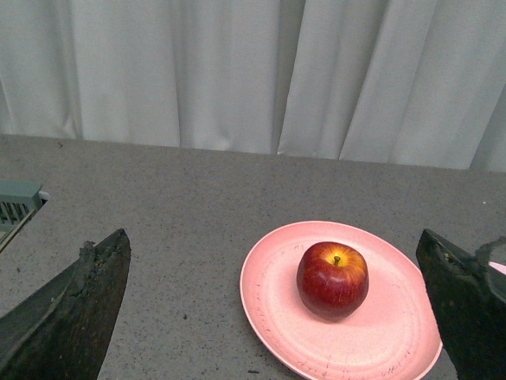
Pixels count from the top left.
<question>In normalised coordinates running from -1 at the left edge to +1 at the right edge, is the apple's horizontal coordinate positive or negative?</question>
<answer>Positive</answer>
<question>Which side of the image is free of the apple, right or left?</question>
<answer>Left</answer>
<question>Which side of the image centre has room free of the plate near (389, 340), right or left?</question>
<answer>Left</answer>
